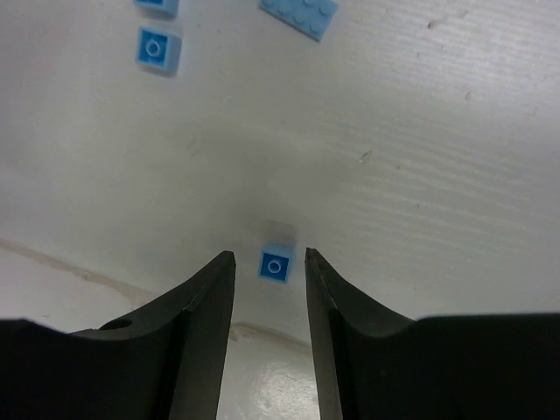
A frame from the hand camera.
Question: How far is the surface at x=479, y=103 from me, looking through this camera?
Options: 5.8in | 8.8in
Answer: 5.8in

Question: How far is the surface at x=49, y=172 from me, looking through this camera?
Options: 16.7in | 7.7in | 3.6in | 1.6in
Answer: 7.7in

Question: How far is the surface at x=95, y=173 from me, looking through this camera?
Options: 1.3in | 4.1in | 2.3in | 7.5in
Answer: 7.5in

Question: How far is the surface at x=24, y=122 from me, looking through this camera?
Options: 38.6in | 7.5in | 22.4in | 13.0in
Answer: 7.5in

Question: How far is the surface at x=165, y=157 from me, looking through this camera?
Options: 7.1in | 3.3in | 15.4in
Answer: 7.1in

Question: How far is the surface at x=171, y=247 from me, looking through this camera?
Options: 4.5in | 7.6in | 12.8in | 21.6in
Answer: 7.6in

